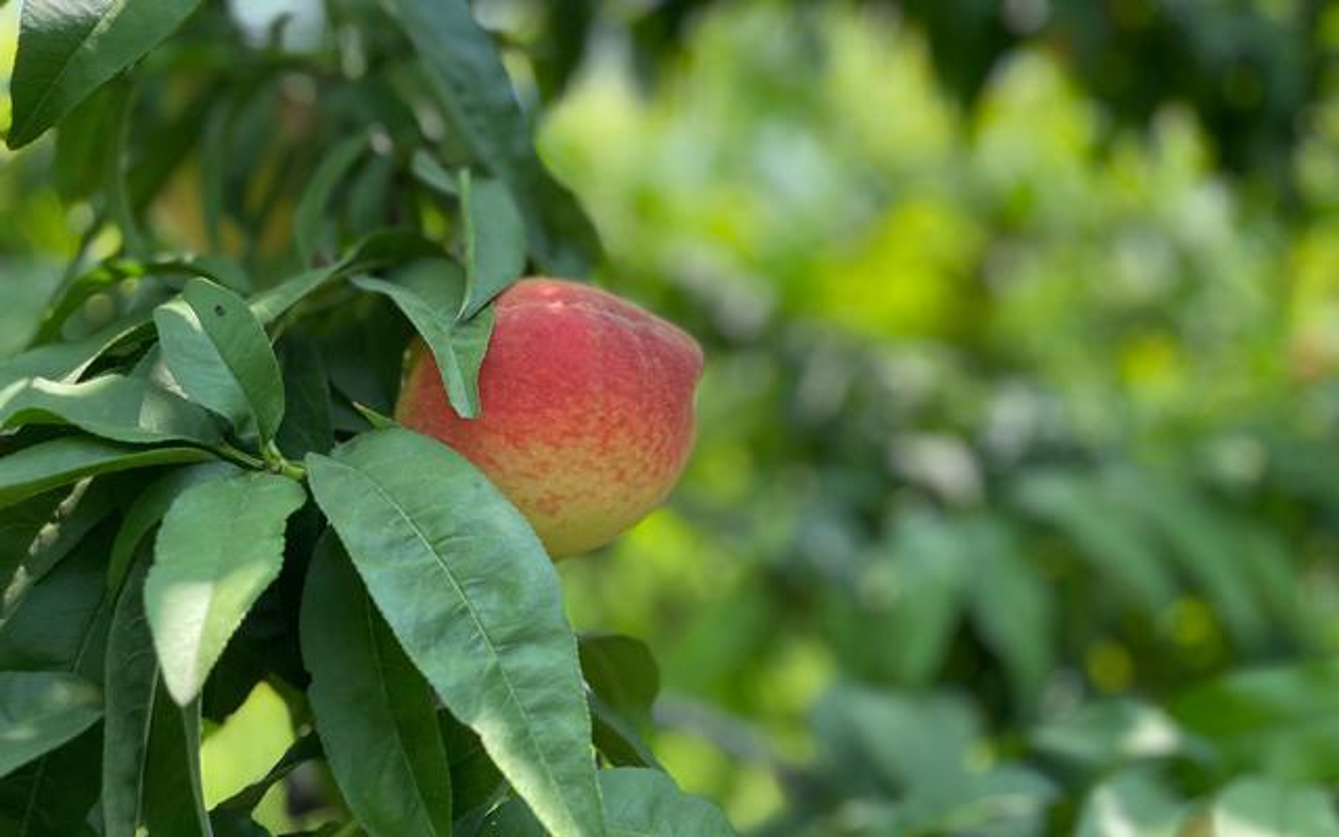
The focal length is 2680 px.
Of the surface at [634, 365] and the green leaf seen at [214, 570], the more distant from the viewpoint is the surface at [634, 365].
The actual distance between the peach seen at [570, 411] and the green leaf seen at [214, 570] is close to 0.123m.
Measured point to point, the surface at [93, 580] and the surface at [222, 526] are 0.059m apart.
